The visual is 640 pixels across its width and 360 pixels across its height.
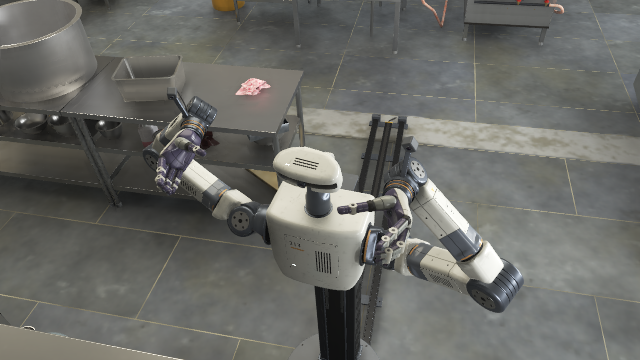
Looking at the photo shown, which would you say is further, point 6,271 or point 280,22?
point 280,22

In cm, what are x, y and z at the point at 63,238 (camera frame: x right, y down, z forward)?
(-167.6, 38.2, 323.3)

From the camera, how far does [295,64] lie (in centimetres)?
475.1

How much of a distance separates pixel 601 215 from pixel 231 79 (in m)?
2.488

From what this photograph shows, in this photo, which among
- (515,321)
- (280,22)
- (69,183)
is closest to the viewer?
(515,321)

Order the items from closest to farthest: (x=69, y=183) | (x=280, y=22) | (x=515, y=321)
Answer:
1. (x=515, y=321)
2. (x=69, y=183)
3. (x=280, y=22)

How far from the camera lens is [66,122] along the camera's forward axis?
126.43 inches

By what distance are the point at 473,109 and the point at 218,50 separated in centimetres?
259.0

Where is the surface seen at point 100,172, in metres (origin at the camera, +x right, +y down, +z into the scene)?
(-1.436, -0.049, 3.237)

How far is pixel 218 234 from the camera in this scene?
3.199m

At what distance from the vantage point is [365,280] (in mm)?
2885

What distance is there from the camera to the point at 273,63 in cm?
478.4

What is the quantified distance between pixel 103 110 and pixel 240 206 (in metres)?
1.717

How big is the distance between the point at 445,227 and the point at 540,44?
14.540 feet

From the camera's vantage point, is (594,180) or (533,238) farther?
(594,180)

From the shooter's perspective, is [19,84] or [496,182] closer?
[19,84]

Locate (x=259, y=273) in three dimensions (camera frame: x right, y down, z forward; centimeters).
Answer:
(-36.2, 55.9, 295.6)

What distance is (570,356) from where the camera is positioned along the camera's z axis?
98.14 inches

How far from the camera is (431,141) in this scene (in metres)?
3.801

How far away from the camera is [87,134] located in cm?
299.5

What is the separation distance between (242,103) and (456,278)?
191.1 centimetres

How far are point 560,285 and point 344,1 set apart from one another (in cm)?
413.9

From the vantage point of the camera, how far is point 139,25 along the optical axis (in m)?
5.539
